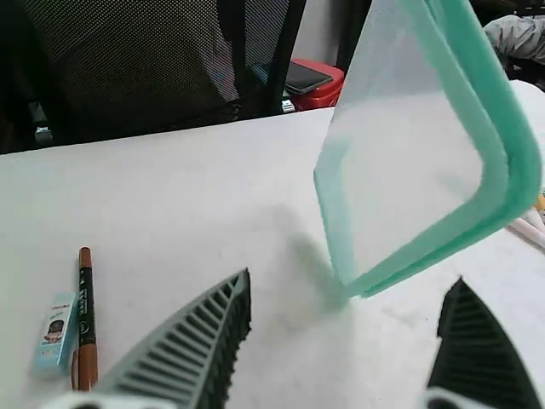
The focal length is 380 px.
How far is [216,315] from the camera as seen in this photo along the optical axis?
0.101m

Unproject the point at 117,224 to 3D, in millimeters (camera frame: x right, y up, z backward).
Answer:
(-154, -19, -383)

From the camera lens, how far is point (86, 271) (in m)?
0.326

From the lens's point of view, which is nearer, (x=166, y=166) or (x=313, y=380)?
(x=313, y=380)

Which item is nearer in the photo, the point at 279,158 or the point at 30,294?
the point at 30,294

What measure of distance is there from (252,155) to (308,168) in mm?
74

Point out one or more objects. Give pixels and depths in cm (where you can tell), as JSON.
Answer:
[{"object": "pencil", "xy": [83, 308], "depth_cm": 29.9}, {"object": "red stool", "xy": [323, 95], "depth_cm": 143.6}, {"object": "pouch", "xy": [409, 153]}]

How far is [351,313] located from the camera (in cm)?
31.3

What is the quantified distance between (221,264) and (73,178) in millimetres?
218

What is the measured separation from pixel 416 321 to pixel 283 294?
11.0 cm

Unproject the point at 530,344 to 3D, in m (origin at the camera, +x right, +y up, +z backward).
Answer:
(0.199, -0.107, -0.297)

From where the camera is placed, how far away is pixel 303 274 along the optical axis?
13.42 inches

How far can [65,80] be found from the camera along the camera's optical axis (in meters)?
0.625

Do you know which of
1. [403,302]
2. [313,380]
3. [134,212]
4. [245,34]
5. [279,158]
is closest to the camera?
[313,380]

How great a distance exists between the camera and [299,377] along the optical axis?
0.887 ft

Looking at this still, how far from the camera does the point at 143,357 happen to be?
8.8cm

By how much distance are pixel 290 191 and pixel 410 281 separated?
16.0cm

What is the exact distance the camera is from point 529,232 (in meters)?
0.389
